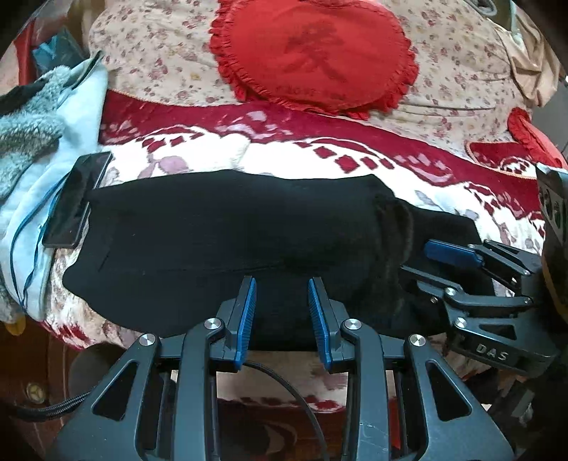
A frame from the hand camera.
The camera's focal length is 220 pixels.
Q: the surface at (x=351, y=115) or the surface at (x=307, y=199) nearer to camera
A: the surface at (x=307, y=199)
Q: depth check: the surface at (x=268, y=323) beyond the surface at (x=236, y=317)?
A: yes
Q: distance from camera to the surface at (x=255, y=346), in millimeters? No need to be exact.
A: 133mm
Q: Distance of the surface at (x=207, y=219) from camera < 200mm?
A: yes
